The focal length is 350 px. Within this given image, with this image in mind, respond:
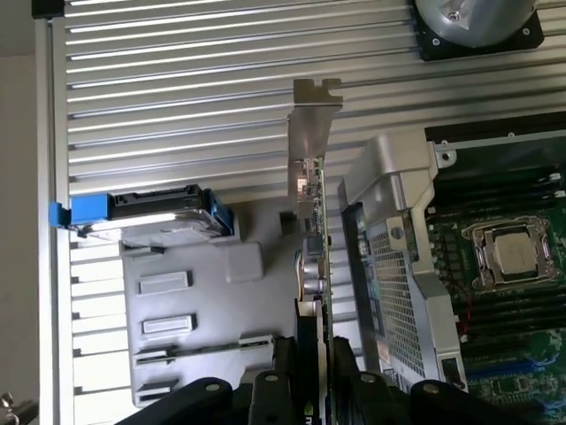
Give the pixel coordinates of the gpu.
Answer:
(314, 231)

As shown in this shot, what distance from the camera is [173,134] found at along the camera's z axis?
433mm

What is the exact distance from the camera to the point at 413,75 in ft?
1.470

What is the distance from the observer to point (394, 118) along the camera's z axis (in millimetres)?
435

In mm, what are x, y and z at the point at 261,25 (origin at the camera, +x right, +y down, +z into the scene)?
(-28, -256, 463)

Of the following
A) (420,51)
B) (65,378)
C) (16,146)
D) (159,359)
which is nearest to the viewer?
(159,359)

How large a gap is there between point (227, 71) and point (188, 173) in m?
0.145

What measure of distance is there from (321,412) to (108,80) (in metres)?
0.472

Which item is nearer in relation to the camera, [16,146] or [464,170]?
[464,170]

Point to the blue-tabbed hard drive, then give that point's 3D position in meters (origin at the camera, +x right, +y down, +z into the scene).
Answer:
[156,218], at (-0.093, 0.001, 0.257)

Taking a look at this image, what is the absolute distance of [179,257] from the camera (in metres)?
0.400

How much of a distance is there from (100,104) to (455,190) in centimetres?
44.6

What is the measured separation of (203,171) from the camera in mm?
425

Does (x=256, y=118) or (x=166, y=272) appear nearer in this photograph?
(x=166, y=272)

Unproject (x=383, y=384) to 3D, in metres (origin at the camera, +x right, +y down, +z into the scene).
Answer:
(0.029, 0.049, 0.100)

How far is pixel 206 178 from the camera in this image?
0.423 m

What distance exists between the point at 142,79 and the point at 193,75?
6.6cm

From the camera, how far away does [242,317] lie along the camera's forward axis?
1.280 ft

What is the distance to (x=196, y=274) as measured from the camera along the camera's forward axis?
0.397m
